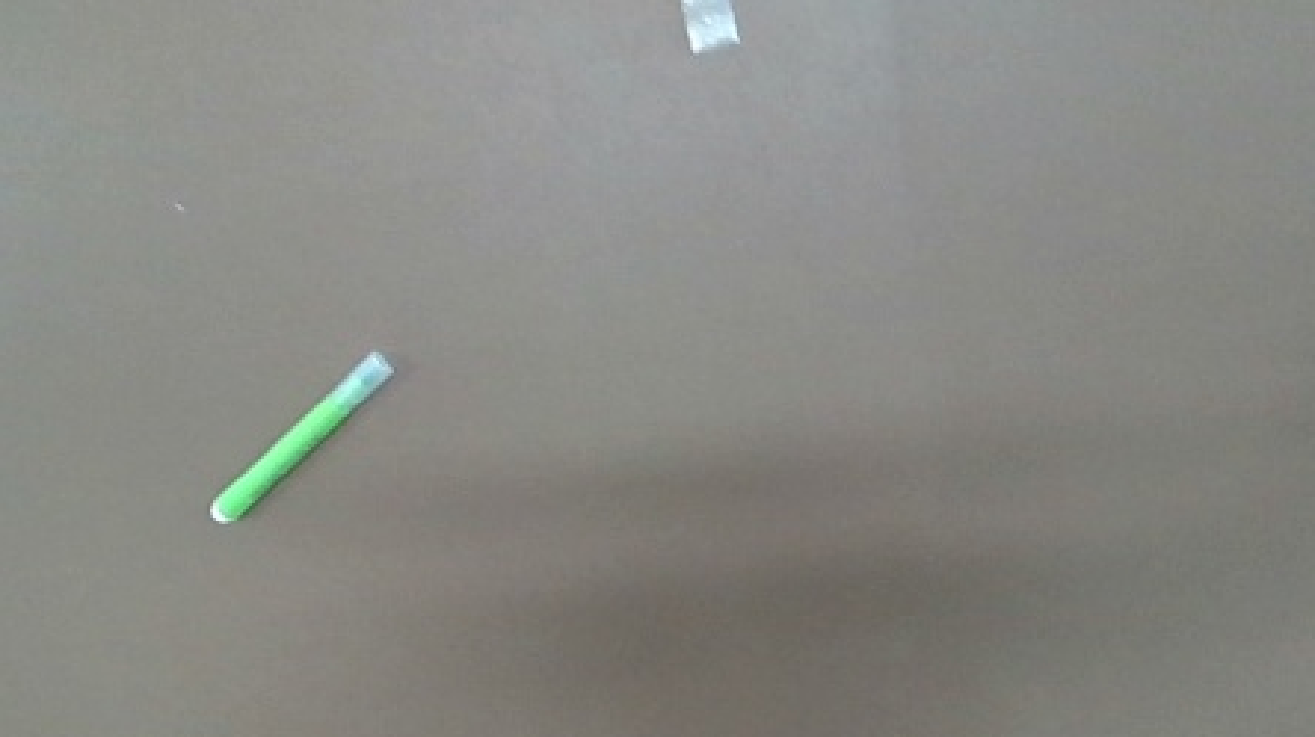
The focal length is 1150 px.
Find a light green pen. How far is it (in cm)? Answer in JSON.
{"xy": [377, 368], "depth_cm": 62.4}
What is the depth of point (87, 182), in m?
0.63
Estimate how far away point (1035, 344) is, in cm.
59.3
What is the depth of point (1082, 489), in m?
0.60
